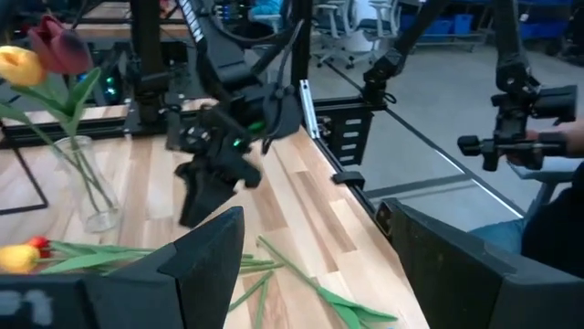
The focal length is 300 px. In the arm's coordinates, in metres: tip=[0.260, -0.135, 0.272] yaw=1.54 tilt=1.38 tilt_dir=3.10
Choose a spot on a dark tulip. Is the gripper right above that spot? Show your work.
Dark tulip: pixel (59, 47)
Where the gripper would land: below the picture
Offset right in the picture: about -0.209 m
Offset up in the picture: about 0.176 m
Picture right, in the arm's axes = (cos(yaw), sin(yaw)) = (cos(1.54), sin(1.54)) = (0.031, 1.000)
Picture up, in the arm's axes = (-sin(yaw), cos(yaw)) = (-1.000, 0.031)
Move = offset right * picture right + offset up * picture up = -0.209 * (0.031, 1.000) + 0.176 * (-1.000, 0.031) = (-0.182, -0.204) m
Goal = tip + move = (0.260, -0.135) + (-0.182, -0.204) = (0.078, -0.339) m
Distance to move = sqrt((-0.182)^2 + (-0.204)^2) = 0.273 m
Lined up (within 0.02 m)? 0.273 >= 0.02, so no
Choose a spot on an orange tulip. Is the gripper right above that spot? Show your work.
Orange tulip: pixel (23, 71)
Where the gripper would land: below the picture
Offset right in the picture: about -0.235 m
Offset up in the picture: about 0.164 m
Picture right, in the arm's axes = (cos(yaw), sin(yaw)) = (cos(1.54), sin(1.54)) = (0.031, 1.000)
Picture up, in the arm's axes = (-sin(yaw), cos(yaw)) = (-1.000, 0.031)
Move = offset right * picture right + offset up * picture up = -0.235 * (0.031, 1.000) + 0.164 * (-1.000, 0.031) = (-0.171, -0.230) m
Goal = tip + move = (0.260, -0.135) + (-0.171, -0.230) = (0.089, -0.365) m
Distance to move = sqrt((-0.171)^2 + (-0.230)^2) = 0.287 m
Lined up (within 0.02 m)? 0.287 >= 0.02, so no
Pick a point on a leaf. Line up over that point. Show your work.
Leaf: pixel (86, 260)
Where the gripper would land: below the picture
Offset right in the picture: about -0.256 m
Offset up in the picture: about 0.173 m
Picture right, in the arm's axes = (cos(yaw), sin(yaw)) = (cos(1.54), sin(1.54)) = (0.031, 1.000)
Picture up, in the arm's axes = (-sin(yaw), cos(yaw)) = (-1.000, 0.031)
Move = offset right * picture right + offset up * picture up = -0.256 * (0.031, 1.000) + 0.173 * (-1.000, 0.031) = (-0.181, -0.251) m
Goal = tip + move = (0.260, -0.135) + (-0.181, -0.251) = (0.079, -0.386) m
Distance to move = sqrt((-0.181)^2 + (-0.251)^2) = 0.309 m
Lined up already (within 0.02 m)? 0.309 >= 0.02, so no
